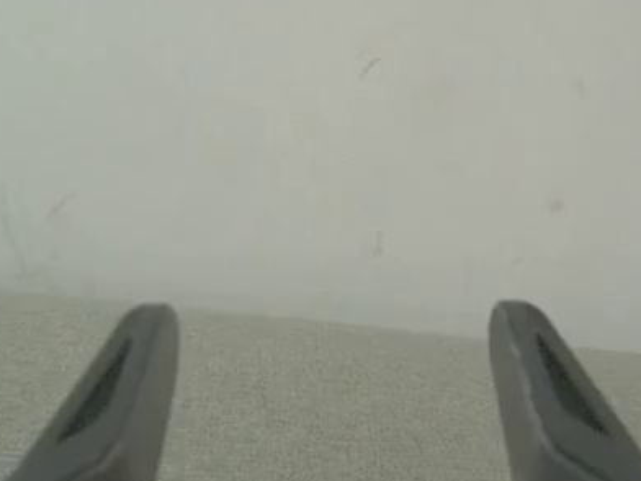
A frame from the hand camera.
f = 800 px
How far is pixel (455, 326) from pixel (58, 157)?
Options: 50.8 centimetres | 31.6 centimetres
31.6 centimetres

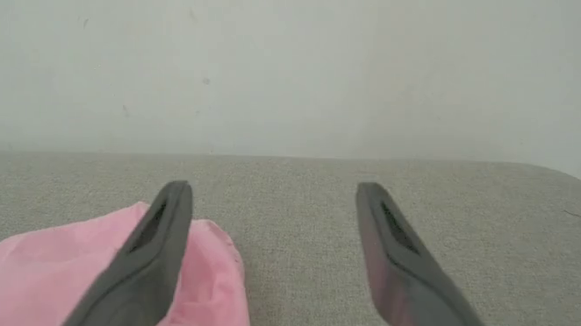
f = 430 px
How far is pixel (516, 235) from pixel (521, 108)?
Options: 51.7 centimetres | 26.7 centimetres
26.7 centimetres

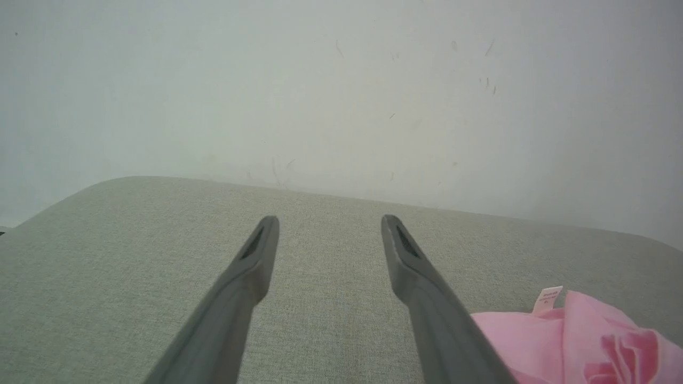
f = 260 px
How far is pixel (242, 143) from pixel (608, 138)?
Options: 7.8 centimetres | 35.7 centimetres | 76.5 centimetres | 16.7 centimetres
76.5 centimetres

